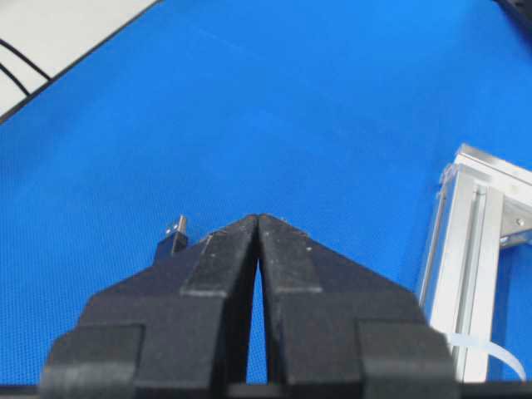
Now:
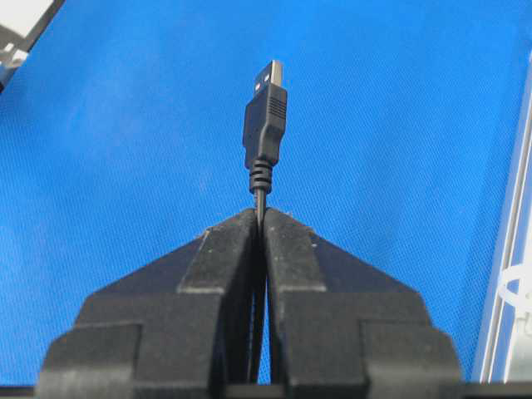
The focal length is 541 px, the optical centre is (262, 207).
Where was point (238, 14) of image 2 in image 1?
[189, 130]
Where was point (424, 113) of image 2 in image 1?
[344, 228]
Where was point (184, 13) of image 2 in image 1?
[141, 123]
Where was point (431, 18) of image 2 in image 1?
[353, 155]
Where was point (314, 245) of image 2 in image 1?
on the gripper
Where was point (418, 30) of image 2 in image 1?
[342, 162]
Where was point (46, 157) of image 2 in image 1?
out of view
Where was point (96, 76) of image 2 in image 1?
[51, 161]
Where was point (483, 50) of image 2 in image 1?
[396, 185]
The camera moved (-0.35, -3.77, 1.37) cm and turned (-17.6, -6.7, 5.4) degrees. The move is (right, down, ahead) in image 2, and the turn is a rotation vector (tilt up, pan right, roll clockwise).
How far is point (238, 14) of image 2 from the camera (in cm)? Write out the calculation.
Same point in image 1: (189, 130)
Lens distortion: small
Without the rotation = (189, 130) rotated by (17.6, 6.7, -5.4) degrees = (233, -46)
Shift in y = -46 - 14 = -60 px
Pixels from centre = -46 - 207 = -253 px
Depth = (focal length × move down - pixels from centre × move ahead) / shift = (541 × (-3.77) - (-253) × 1.37) / (-60) = (-2039.57 - (-346.61)) / (-60) = -1692.96 / (-60) = 28.2 cm
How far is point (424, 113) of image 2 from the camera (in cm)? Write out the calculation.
Same point in image 1: (344, 228)
Lens distortion: small
Without the rotation = (344, 228) rotated by (17.6, 6.7, -5.4) degrees = (409, 45)
Shift in y = 45 - 113 = -68 px
Pixels from centre = 45 - 207 = -162 px
Depth = (focal length × move down - pixels from centre × move ahead) / shift = (541 × (-3.77) - (-162) × 1.37) / (-68) = (-2039.57 - (-221.94)) / (-68) = -1817.63 / (-68) = 26.7 cm
